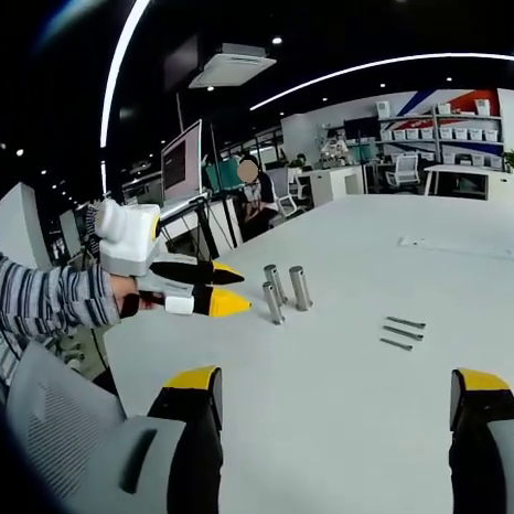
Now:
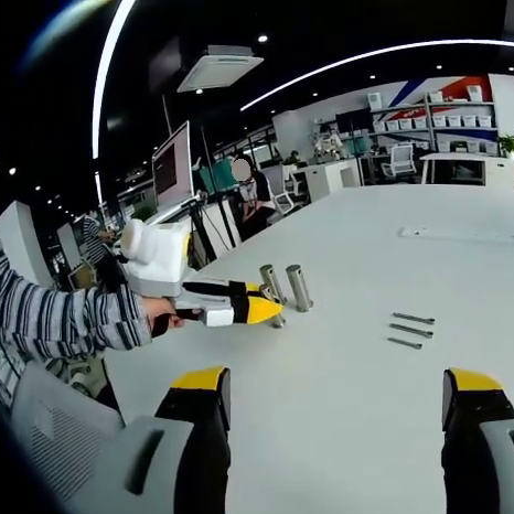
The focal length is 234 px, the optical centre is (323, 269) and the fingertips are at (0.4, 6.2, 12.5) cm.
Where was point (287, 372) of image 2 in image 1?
[283, 366]
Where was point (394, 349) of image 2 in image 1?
[386, 350]
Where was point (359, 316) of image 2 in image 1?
[355, 317]
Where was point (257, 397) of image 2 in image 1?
[253, 389]
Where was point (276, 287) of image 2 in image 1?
[278, 286]
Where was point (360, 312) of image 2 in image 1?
[356, 314]
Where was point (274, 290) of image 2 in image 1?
[276, 289]
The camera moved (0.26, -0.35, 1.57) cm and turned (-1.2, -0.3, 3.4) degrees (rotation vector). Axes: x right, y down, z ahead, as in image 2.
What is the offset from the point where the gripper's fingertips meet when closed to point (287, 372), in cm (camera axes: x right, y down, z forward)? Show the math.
In image 1: (283, 366)
Lens distortion: small
Corrected for the turn = (283, 366) rotated by (1.2, 0.3, -3.4) degrees = (290, 362)
Parallax in y = 362 - 372 = -10 px
Pixels from centre = 362 - 269 = 93 px
Depth = (focal length × move down - pixels from centre × move ahead) / parallax = (234 × (-0.35) - 93 × 1.57) / (-10) = (-81.9 - 146.01) / (-10) = -227.91 / (-10) = 22.8 cm
Right of the camera ≈ -3.9 cm
Down from the camera ≈ 10.9 cm
From the fingertips = (right, down, depth) - fingertips = (-3.9, 10.9, 22.8) - (0.4, 6.2, 12.5) = (-4.3, 4.7, 10.3) cm
Between the fingers? no
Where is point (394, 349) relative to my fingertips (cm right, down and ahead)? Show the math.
In image 1: (386, 350)
Lens distortion: small
Corrected for the turn = (386, 350) rotated by (1.2, 0.3, -3.4) degrees = (391, 341)
Parallax in y = 341 - 349 = -8 px, too small to triangulate
Depth by eye ≈ 22.9 cm
Right of the camera ≈ 7.4 cm
Down from the camera ≈ 8.4 cm
From the fingertips = (right, down, depth) - fingertips = (7.4, 8.4, 22.9) - (0.4, 6.2, 12.5) = (7.0, 2.2, 10.4) cm
Between the fingers? no
